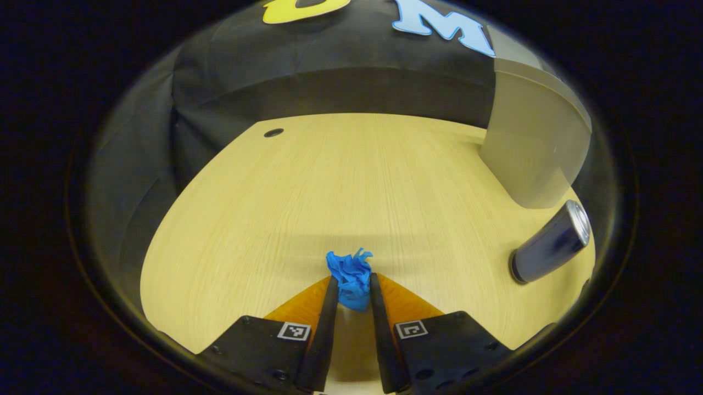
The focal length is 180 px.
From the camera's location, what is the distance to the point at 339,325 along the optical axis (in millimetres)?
127

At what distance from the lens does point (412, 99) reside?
443 millimetres

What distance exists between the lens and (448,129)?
43.2 cm

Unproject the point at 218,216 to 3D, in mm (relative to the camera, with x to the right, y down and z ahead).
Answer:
(-217, 28, 230)

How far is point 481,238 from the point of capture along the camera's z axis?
7.46 inches

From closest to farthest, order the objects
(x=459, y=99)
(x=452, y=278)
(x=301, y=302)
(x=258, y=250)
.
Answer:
(x=301, y=302) → (x=452, y=278) → (x=258, y=250) → (x=459, y=99)

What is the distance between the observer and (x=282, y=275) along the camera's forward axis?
0.557ft

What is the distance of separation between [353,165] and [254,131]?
0.420m

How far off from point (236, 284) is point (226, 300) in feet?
0.105

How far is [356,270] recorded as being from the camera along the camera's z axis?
14.3cm

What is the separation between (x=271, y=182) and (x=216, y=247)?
15.4cm

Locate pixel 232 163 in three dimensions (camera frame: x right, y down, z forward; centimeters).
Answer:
(-28.6, -10.7, 34.5)

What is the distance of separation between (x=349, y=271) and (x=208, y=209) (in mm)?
281

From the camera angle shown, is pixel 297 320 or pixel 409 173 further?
pixel 409 173

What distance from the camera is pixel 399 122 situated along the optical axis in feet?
1.492

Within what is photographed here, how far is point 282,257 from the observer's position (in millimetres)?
186

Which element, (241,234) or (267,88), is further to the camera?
(267,88)

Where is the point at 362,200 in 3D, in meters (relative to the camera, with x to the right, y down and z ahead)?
(0.017, -0.003, 0.246)

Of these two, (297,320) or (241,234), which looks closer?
(297,320)

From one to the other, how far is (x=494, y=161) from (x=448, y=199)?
7.59 inches

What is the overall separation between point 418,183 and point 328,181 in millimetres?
145

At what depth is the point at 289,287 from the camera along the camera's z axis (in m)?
0.160

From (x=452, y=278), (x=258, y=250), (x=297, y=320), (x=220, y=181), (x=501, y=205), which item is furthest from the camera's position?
(x=220, y=181)
